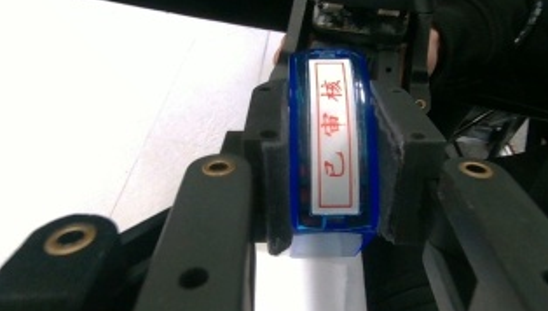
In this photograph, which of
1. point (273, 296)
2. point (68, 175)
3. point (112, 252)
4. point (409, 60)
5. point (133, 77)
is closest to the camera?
point (112, 252)

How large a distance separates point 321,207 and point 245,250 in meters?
0.045

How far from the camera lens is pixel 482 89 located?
356 mm

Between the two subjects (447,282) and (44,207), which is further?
(44,207)

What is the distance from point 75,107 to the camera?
1.245 feet

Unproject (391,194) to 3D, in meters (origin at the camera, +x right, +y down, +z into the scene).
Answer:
(0.029, 0.010, 0.093)

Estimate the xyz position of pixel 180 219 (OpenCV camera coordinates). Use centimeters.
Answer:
(-1.6, 1.1, 6.7)

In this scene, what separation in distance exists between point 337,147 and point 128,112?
0.325 meters

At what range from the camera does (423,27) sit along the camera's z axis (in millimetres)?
189

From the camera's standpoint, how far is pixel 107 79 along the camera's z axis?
0.416 metres

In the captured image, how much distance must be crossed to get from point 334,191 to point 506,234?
1.91 inches

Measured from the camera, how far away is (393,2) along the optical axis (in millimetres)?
176

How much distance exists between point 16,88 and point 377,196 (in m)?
0.406

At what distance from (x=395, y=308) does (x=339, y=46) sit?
19.8 cm

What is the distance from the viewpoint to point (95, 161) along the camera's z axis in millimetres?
336

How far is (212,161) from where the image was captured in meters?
0.085

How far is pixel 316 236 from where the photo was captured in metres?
0.105

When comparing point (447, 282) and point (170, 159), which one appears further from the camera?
point (170, 159)

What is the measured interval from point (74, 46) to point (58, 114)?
0.393 feet

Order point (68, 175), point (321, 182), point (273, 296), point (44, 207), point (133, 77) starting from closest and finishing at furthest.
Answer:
1. point (321, 182)
2. point (273, 296)
3. point (44, 207)
4. point (68, 175)
5. point (133, 77)

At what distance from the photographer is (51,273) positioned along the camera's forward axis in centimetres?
5.8

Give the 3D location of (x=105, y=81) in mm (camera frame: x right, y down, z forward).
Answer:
(-178, -79, 413)

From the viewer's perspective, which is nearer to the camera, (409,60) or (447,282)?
(447,282)
